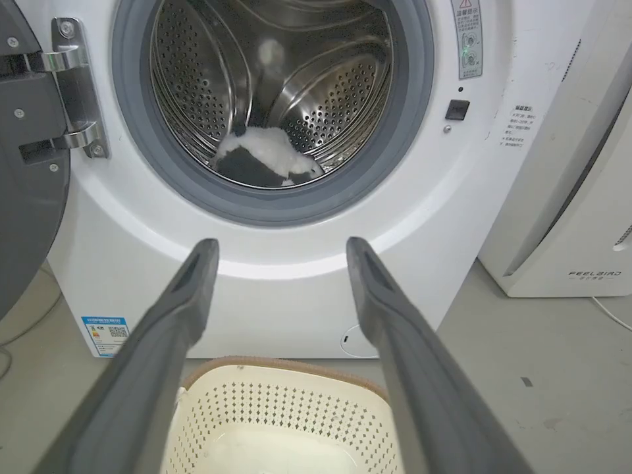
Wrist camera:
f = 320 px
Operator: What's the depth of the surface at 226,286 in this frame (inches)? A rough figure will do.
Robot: Roughly 18in.
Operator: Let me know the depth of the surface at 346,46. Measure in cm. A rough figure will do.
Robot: The depth is 65cm.
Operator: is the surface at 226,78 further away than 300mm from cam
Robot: Yes.
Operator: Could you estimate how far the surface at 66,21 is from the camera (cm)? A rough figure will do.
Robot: About 27cm.
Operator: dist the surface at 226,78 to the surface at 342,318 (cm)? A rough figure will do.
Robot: roughly 54cm
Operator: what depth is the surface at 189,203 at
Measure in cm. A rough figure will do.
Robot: The surface at 189,203 sits about 41cm away.
